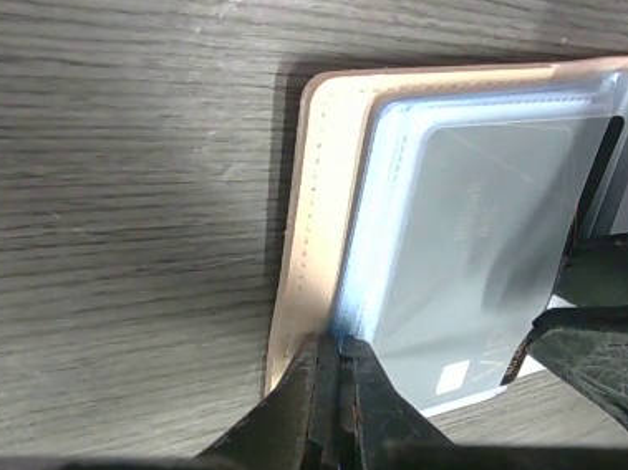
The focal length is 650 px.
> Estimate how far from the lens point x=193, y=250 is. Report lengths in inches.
About 4.9 in from the camera.
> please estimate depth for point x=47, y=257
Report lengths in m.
It's roughly 0.110 m from the lens.
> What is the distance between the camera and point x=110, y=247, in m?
0.115 m or so.
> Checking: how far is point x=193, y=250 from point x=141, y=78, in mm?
It's about 34 mm.
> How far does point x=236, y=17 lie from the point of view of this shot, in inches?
4.2 in or so.
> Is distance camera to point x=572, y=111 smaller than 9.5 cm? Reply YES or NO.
NO
